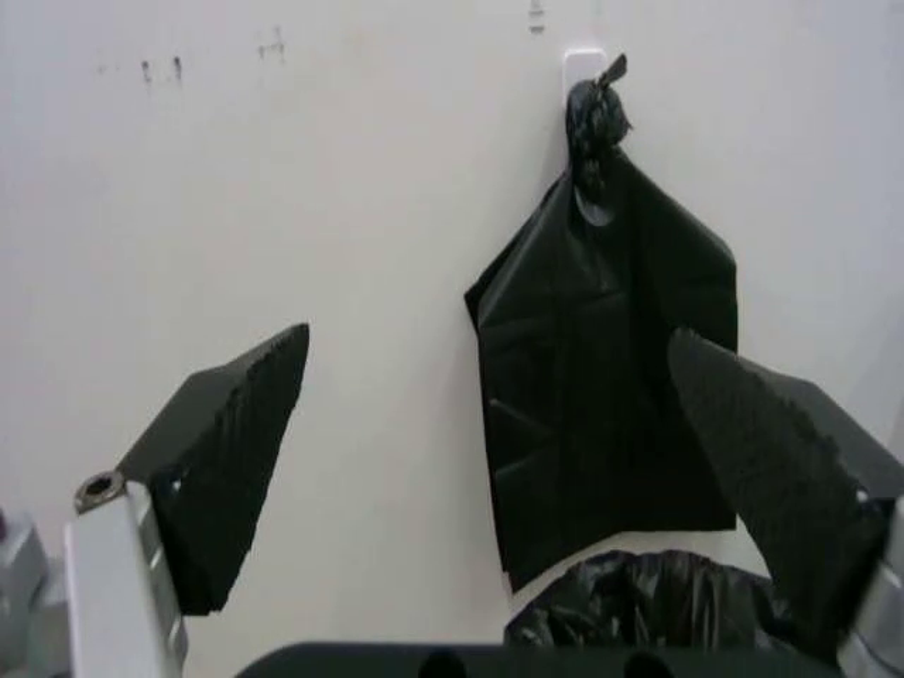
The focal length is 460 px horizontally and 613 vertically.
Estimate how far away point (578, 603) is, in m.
0.421
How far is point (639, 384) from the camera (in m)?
0.541
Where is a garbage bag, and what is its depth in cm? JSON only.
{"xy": [595, 458], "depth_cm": 55.1}
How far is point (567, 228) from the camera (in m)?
0.506
